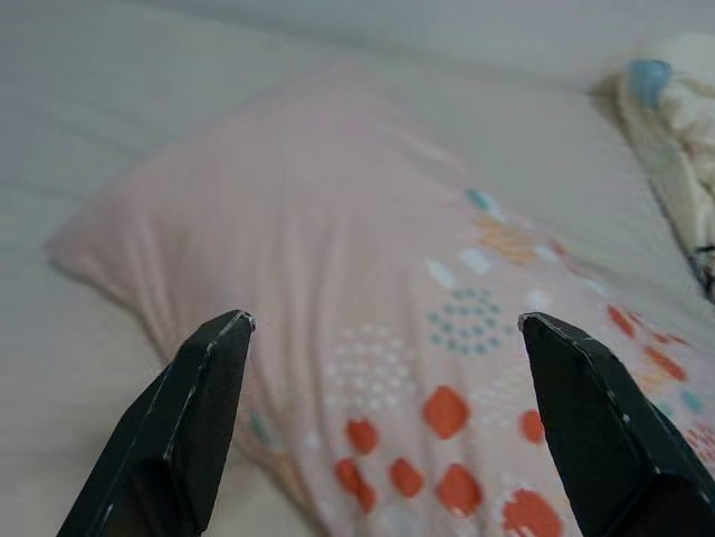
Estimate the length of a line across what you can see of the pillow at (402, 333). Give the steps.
Physical span: about 28.3 cm
Edge pixels: (270, 468), (517, 217)
Span in the image = sqrt((517 - 270)^2 + (468 - 217)^2) = 352 px
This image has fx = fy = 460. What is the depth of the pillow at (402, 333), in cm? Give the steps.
Distance = focal length * physical span / span in the image = 460 * 28.3 / 352 = 37.0 cm
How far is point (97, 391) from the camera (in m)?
0.393
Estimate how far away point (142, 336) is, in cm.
42.4
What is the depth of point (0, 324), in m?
0.416
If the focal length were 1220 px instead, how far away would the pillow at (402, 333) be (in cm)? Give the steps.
Distance = focal length * physical span / span in the image = 1220 * 28.3 / 352 = 98.1 cm
